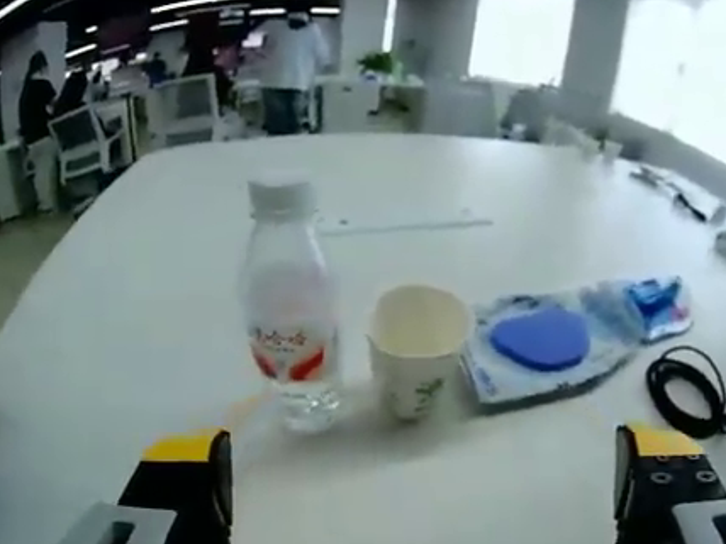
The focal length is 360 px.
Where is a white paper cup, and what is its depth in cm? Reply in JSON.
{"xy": [419, 327], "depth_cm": 24.9}
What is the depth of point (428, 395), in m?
0.234
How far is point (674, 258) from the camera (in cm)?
56.4
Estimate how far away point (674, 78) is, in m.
1.694
